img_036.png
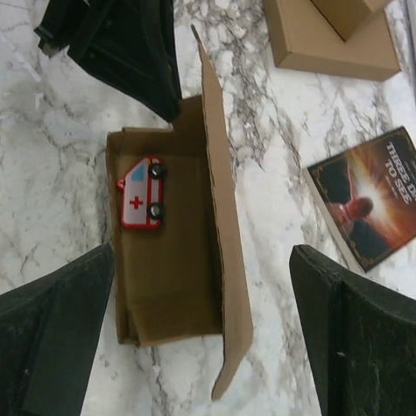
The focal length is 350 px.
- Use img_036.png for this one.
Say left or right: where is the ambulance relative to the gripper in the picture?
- Left
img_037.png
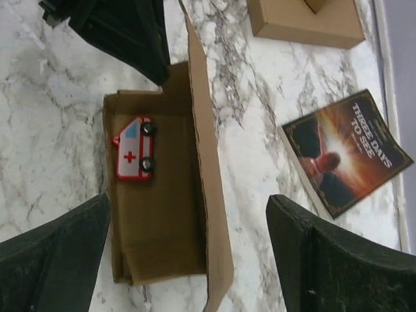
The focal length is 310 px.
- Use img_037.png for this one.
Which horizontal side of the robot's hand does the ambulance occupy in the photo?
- Left
